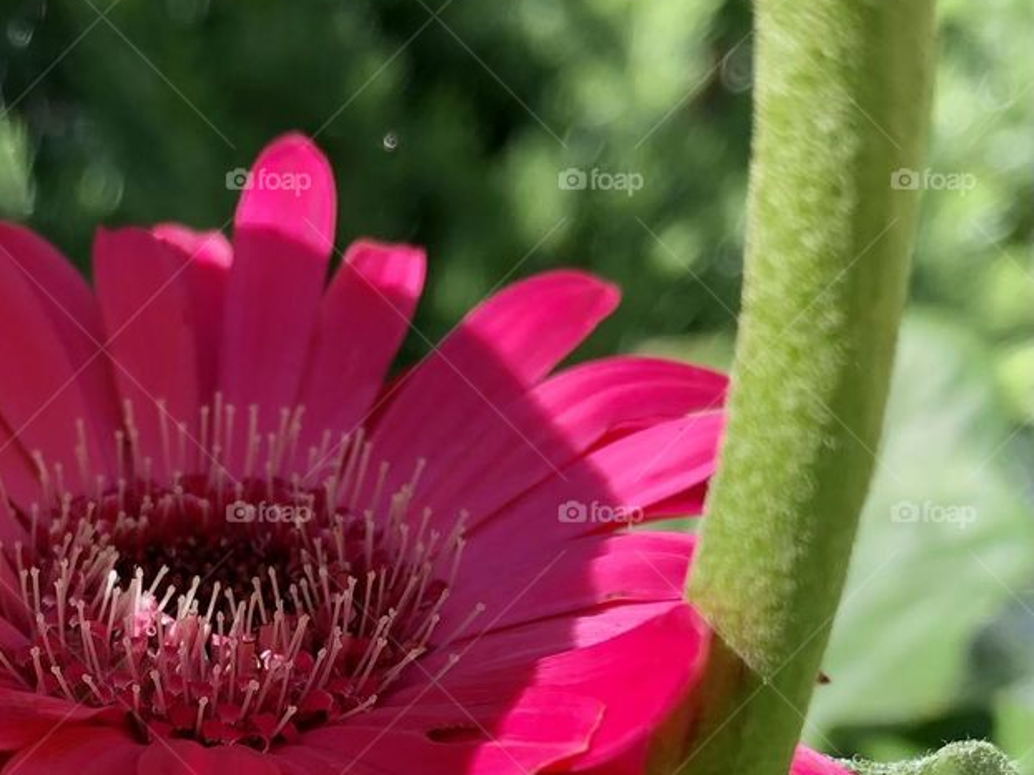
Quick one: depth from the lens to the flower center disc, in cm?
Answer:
27.6
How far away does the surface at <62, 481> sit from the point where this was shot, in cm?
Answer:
27.8
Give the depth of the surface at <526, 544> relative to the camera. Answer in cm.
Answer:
26.4
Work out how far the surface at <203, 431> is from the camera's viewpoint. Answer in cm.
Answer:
28.2
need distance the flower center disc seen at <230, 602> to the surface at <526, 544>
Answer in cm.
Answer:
2.5
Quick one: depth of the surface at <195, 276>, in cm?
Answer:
27.8
